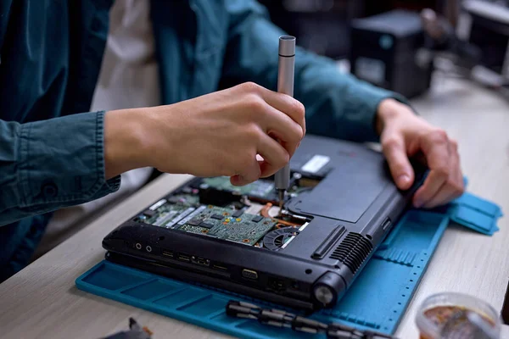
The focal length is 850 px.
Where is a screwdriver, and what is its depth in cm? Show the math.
Pixel: (286, 90)
Edges: (279, 212), (288, 36)
Size in the image = sqrt((288 - 279)^2 + (212 - 36)^2) = 176 px
True size ≈ 18.3 cm
Distance from the camera = focal length * true size / size in the image = 850 * 18.3 / 176 = 88.4 cm
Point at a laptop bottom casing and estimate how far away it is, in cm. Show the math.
Pixel: (286, 252)
Edges: (110, 260), (421, 181)
Size in the image = sqrt((421 - 110)^2 + (260 - 181)^2) = 321 px
True size ≈ 33.4 cm
Distance from the camera = focal length * true size / size in the image = 850 * 33.4 / 321 = 88.4 cm
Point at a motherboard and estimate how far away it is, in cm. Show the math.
Pixel: (229, 212)
Edges: (137, 215), (307, 220)
Size in the image = sqrt((307 - 137)^2 + (220 - 215)^2) = 170 px
True size ≈ 19.0 cm
Distance from the camera = focal length * true size / size in the image = 850 * 19.0 / 170 = 95.0 cm
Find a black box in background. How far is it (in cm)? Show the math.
Pixel: (390, 52)
Edges: (366, 18), (419, 93)
Size in the image = sqrt((419 - 366)^2 + (93 - 18)^2) = 92 px
True size ≈ 16.4 cm
Distance from the camera = focal length * true size / size in the image = 850 * 16.4 / 92 = 151.5 cm
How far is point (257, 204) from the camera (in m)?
0.989
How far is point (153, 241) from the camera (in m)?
0.885
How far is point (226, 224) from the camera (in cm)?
91.9
